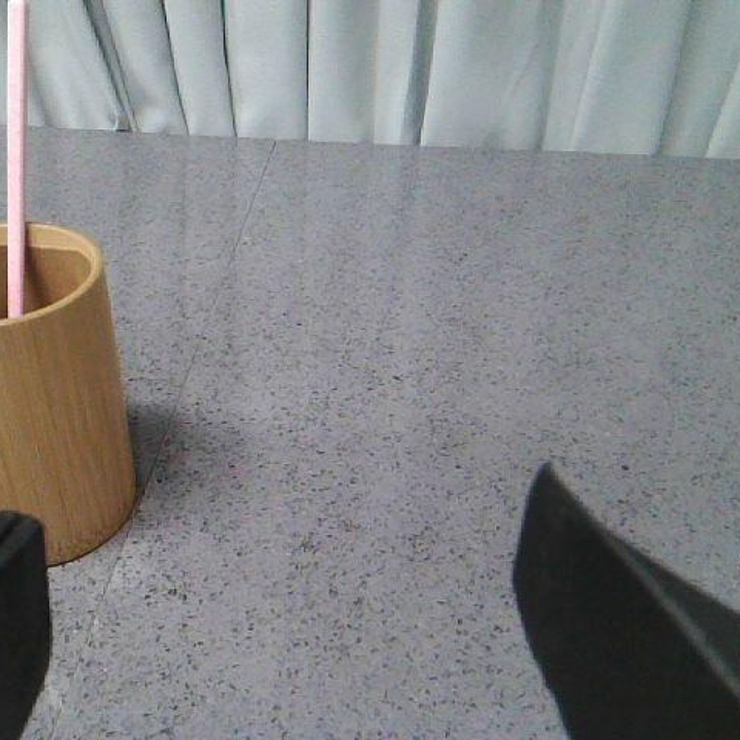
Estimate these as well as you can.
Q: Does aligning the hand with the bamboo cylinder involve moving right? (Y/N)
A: N.
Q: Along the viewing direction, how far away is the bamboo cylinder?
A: 0.283 m.
